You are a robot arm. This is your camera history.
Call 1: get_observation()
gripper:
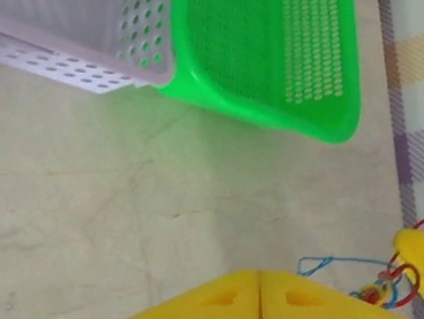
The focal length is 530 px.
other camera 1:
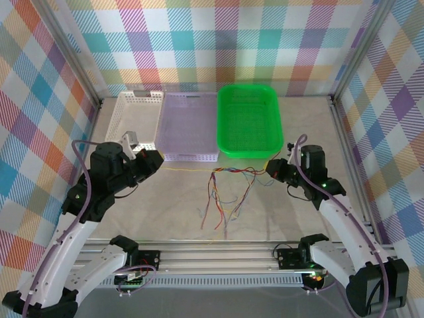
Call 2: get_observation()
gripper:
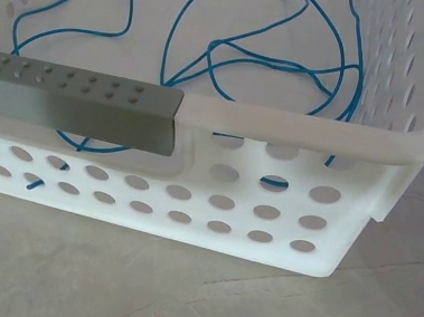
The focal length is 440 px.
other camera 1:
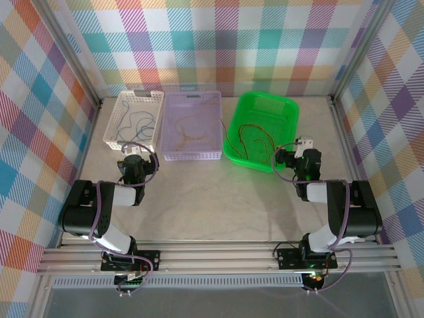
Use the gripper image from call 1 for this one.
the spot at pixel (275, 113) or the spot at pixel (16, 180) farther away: spot at pixel (275, 113)
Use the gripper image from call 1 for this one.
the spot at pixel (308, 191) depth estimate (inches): 25
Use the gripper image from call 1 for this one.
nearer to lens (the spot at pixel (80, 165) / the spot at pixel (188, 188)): spot at pixel (80, 165)
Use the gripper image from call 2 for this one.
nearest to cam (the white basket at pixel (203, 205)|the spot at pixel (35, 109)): spot at pixel (35, 109)
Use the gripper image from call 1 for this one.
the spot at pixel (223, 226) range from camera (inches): 21
